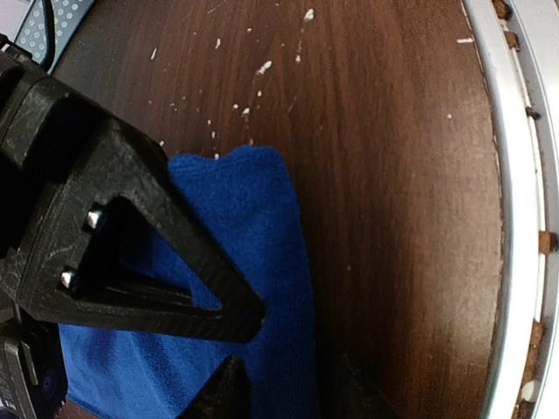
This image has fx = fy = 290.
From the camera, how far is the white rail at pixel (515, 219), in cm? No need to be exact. About 7 cm from the camera.
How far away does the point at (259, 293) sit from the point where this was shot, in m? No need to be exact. 0.09 m.
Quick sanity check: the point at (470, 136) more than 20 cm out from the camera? No
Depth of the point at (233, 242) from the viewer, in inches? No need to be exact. That's 4 in.
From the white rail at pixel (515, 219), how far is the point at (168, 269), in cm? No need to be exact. My estimate is 12 cm.
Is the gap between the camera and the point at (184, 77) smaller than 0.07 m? No
